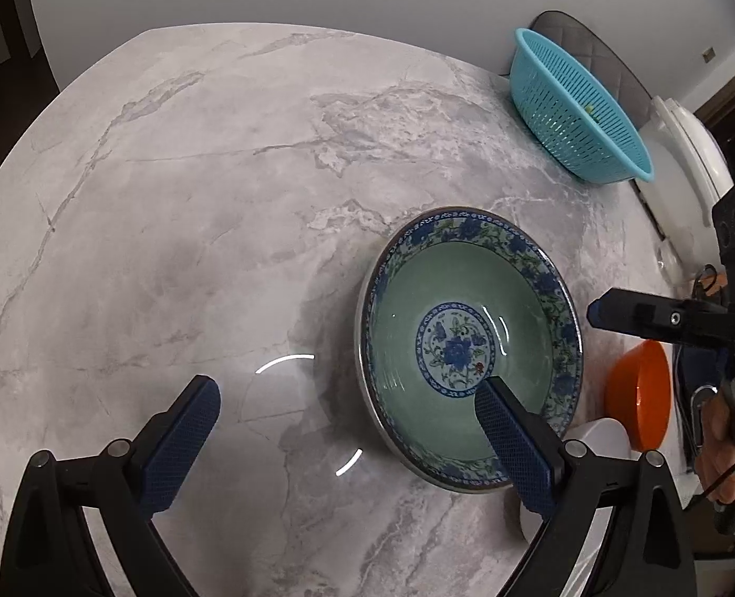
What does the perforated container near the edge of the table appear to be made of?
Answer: Plastic
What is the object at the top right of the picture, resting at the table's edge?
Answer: A light blue basket
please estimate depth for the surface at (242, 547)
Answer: 12.4 centimeters.
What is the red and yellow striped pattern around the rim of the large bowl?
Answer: The rim of the large bowl is not striped in red and yellow; it bears a blue and green floral pattern.
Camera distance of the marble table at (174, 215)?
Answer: 16.1 centimeters.
